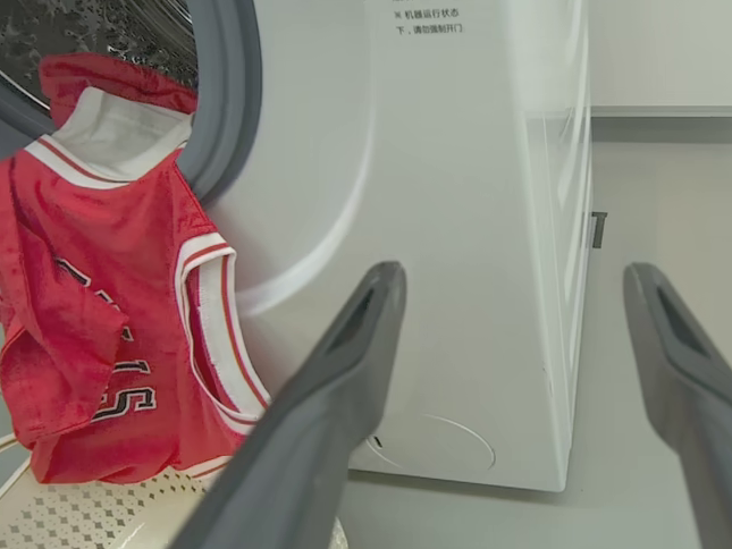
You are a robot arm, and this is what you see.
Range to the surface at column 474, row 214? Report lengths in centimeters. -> 28.6 centimeters
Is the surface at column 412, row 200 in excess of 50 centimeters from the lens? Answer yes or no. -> no
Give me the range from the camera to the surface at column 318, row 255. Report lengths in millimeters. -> 352 millimeters
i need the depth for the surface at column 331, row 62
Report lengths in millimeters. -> 278 millimeters
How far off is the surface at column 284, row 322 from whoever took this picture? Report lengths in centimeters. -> 39.8 centimeters
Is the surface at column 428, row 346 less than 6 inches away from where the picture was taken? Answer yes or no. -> no
